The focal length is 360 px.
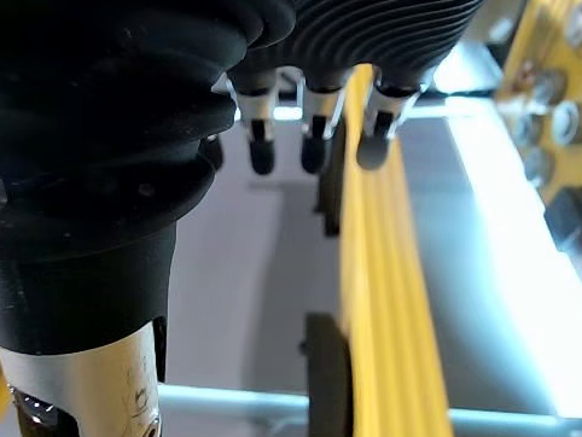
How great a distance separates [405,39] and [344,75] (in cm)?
2.6

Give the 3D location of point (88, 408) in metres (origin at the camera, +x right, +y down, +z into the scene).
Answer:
(-0.039, 0.037, 0.070)

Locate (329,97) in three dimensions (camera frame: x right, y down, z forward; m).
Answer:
(0.014, -0.046, 0.140)

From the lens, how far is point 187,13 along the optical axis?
0.168 ft

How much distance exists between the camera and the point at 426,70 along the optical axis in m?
0.112

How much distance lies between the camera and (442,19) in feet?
0.284

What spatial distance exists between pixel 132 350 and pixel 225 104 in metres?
0.052

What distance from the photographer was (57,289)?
56 mm

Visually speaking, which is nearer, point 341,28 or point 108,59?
point 108,59

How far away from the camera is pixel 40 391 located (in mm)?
64

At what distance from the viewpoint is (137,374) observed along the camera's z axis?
0.248 feet

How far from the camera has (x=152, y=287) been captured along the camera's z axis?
0.070 meters

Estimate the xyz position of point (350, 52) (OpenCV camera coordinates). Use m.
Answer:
(0.016, -0.044, 0.097)

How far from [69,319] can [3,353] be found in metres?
0.014

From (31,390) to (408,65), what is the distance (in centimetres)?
11.7

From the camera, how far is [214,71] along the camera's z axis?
0.063m

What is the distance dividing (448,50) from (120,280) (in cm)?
10.3

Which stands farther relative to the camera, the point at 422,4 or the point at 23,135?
the point at 422,4

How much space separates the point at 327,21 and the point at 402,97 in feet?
0.209

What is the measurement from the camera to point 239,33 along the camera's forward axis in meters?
0.061

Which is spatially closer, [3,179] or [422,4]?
[3,179]
